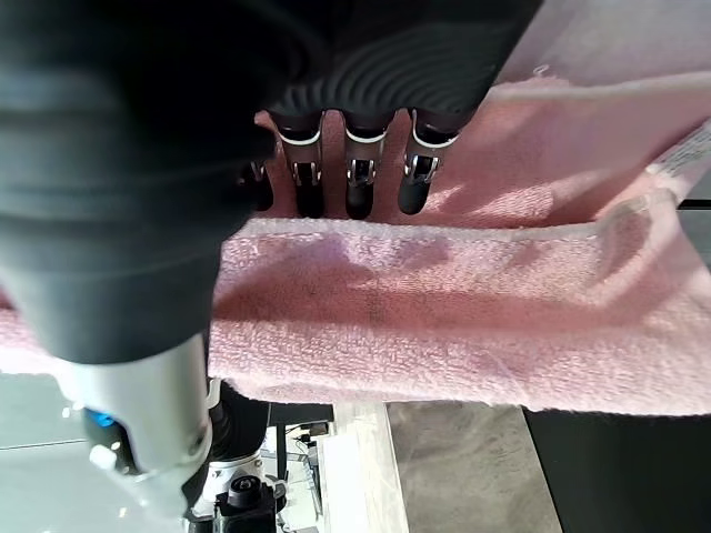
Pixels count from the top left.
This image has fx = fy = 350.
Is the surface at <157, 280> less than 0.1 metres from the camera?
Yes.

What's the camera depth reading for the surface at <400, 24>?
It's about 0.063 metres away.

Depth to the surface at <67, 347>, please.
It's roughly 0.066 metres from the lens.

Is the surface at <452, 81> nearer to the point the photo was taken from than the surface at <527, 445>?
Yes.

